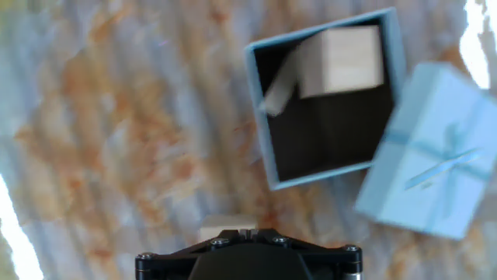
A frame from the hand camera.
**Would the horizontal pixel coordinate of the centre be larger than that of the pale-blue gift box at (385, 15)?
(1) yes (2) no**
(2) no

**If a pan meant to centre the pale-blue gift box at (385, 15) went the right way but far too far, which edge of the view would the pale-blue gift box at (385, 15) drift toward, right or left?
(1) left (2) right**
(1) left

